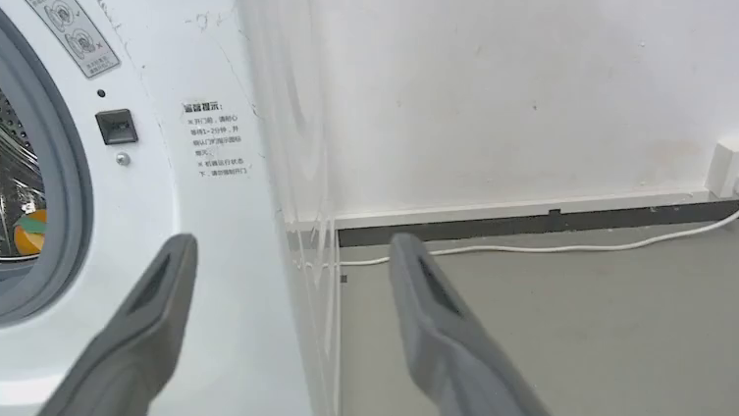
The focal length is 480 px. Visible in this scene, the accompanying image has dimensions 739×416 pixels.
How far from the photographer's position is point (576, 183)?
0.897 meters

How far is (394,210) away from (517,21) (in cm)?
36.4

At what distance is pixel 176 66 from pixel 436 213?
714 millimetres

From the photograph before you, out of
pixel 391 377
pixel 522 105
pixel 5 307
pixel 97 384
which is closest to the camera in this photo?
pixel 97 384

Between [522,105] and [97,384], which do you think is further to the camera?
[522,105]

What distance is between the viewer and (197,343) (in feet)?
1.144

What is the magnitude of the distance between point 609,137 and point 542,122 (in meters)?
0.114

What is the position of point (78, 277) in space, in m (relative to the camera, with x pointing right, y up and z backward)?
(-0.227, -0.054, -0.341)

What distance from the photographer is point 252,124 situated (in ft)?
0.865

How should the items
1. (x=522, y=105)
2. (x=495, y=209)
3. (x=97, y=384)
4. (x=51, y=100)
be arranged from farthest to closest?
(x=495, y=209) > (x=522, y=105) > (x=51, y=100) > (x=97, y=384)

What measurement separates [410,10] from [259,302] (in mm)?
564

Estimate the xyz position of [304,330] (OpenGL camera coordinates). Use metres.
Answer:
(-0.050, -0.093, -0.360)

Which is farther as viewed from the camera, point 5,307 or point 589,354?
point 589,354

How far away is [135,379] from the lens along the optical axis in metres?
0.071

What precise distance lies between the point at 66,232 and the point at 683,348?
77.7cm

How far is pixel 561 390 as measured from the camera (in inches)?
26.40

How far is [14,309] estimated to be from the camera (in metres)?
0.351

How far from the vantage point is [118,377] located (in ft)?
0.224

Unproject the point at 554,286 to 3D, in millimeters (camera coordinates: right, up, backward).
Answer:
(293, -128, -835)

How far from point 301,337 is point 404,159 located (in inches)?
21.92

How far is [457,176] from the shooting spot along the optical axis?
2.906 ft

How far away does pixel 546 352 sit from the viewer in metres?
0.724

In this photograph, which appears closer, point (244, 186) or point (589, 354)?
point (244, 186)
